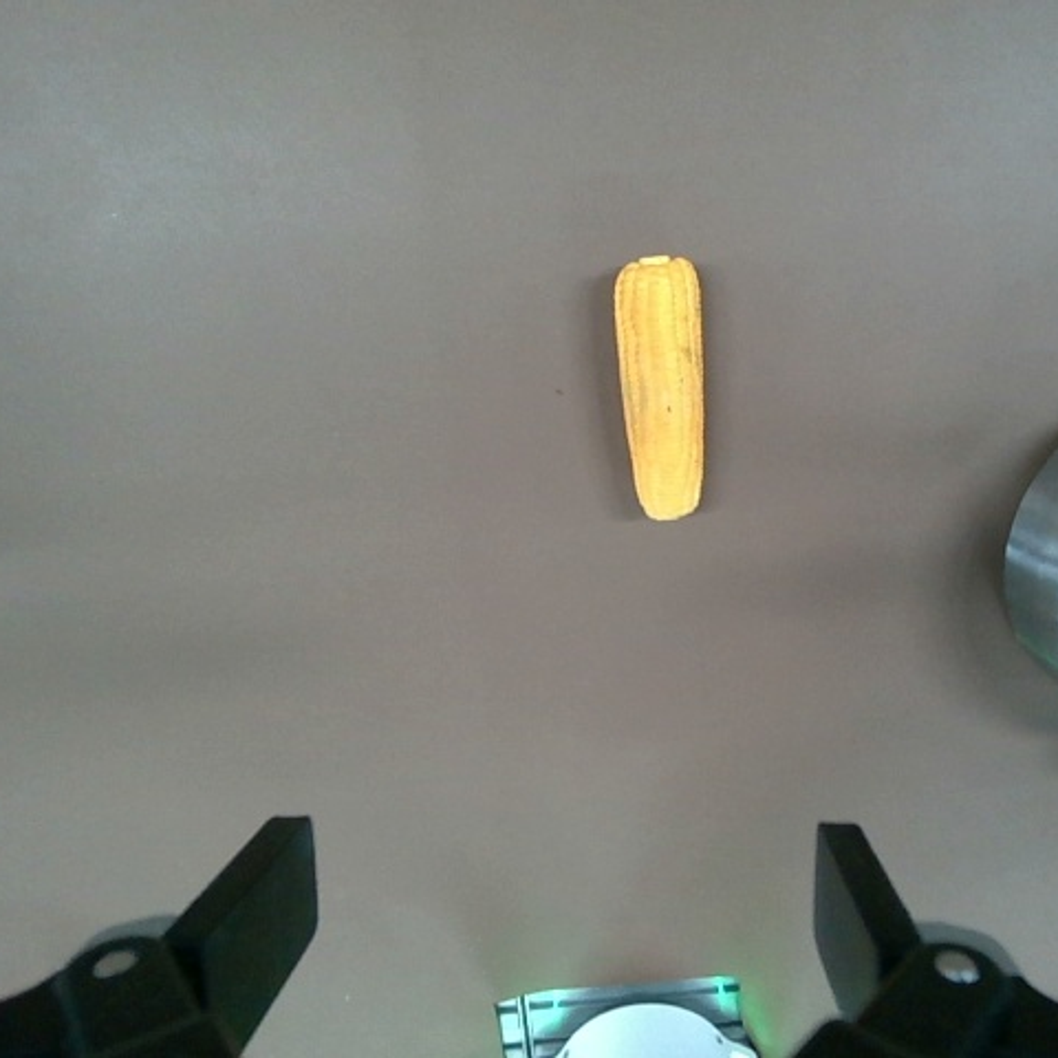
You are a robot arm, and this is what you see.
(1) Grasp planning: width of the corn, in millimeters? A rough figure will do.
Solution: From the image, the width of the corn is estimated at 46 mm.
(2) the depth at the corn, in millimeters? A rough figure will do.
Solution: In camera coordinates, the corn has a depth of 476 mm.
